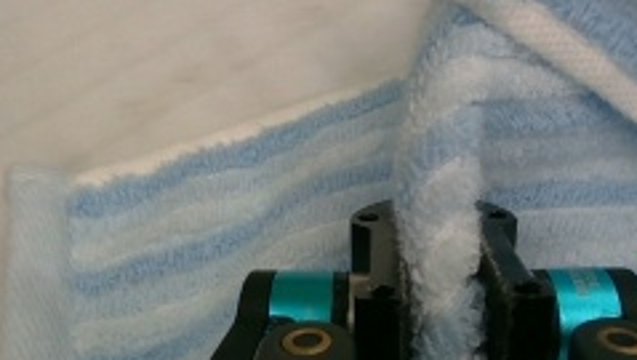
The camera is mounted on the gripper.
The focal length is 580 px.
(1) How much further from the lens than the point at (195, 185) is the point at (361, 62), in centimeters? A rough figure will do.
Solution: 2 centimetres
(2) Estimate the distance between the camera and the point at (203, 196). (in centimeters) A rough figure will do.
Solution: 12 centimetres
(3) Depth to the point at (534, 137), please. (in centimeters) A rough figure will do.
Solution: 12 centimetres
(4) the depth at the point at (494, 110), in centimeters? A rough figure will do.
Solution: 12 centimetres
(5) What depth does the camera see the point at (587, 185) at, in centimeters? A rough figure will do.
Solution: 11 centimetres
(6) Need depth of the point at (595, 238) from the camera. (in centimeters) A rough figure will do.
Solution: 10 centimetres
